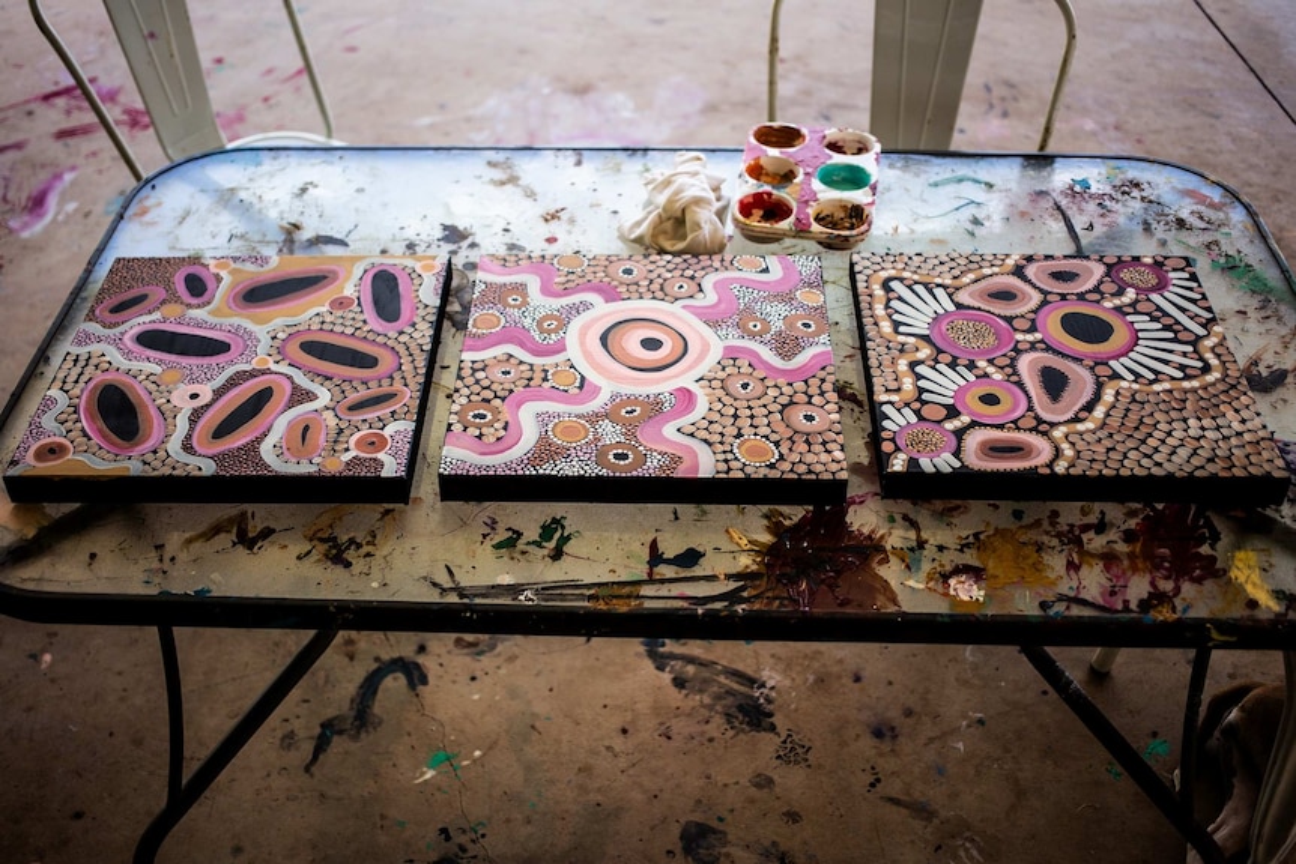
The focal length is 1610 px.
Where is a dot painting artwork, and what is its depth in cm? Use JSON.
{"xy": [645, 382], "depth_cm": 133.7}
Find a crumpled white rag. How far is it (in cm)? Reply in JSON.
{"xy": [681, 211], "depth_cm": 151.1}
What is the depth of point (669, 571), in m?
1.259
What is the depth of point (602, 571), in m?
1.259
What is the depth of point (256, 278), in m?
1.454
